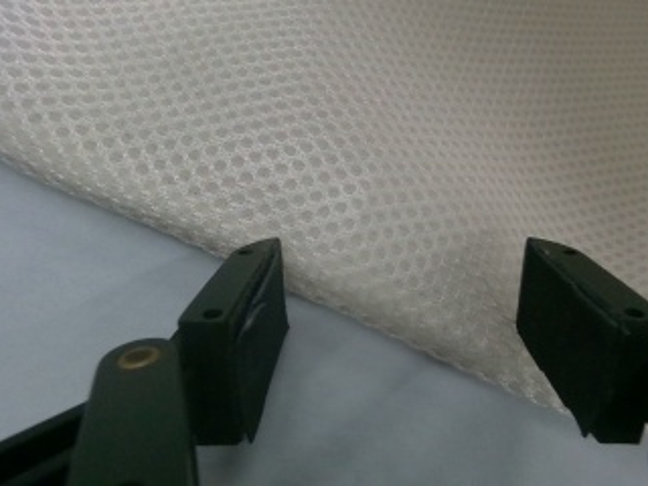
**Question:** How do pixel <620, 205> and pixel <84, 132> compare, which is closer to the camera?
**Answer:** pixel <84, 132>

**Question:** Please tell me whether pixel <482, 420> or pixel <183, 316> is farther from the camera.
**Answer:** pixel <482, 420>

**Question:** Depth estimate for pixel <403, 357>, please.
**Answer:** 106 millimetres

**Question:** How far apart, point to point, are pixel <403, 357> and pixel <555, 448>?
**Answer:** 51 millimetres

